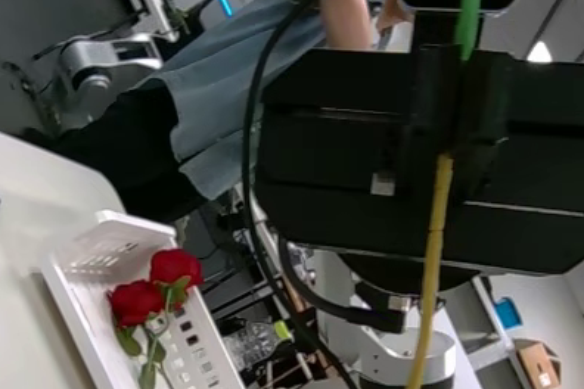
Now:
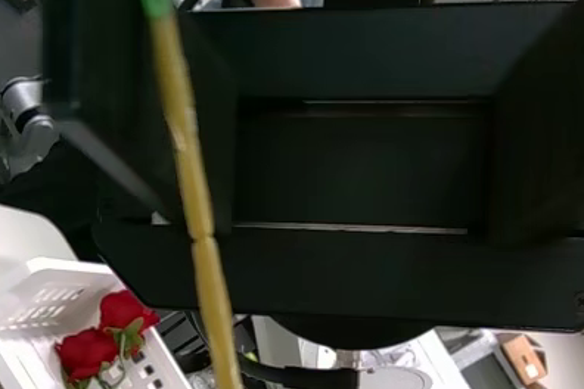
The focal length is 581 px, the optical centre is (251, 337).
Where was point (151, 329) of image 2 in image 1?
[193, 288]
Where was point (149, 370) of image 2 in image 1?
[188, 325]
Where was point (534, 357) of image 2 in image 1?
[549, 366]
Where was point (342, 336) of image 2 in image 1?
[397, 281]
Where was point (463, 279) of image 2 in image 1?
[491, 238]
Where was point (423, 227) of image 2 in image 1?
[469, 203]
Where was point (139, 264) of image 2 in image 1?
[282, 208]
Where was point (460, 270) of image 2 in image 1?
[490, 232]
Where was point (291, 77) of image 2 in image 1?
[396, 98]
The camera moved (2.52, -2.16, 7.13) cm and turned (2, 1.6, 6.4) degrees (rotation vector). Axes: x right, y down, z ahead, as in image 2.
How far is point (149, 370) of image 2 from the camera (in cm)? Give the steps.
In image 1: (188, 325)
Lens distortion: small
Without the rotation = (188, 325) rotated by (-2, -1.6, -6.4) degrees = (172, 353)
Shift in x = 172 - 149 = 23 px
Pixels from centre = 172 - 251 = -79 px
Depth = (focal length * move right - pixels from centre * move ahead) / shift = (581 * 2.52 - (-79) * 7.13) / 23 = (1464.12 - (-563.27)) / 23 = 2027.39 / 23 = 88.1 cm
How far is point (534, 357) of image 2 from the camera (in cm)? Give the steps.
In image 1: (549, 366)
Lens distortion: small
Without the rotation = (549, 366) rotated by (-2, -1.6, -6.4) degrees = (532, 354)
Shift in y = 354 - 357 = -3 px, too small to triangulate
Depth by eye ≈ 482.1 cm
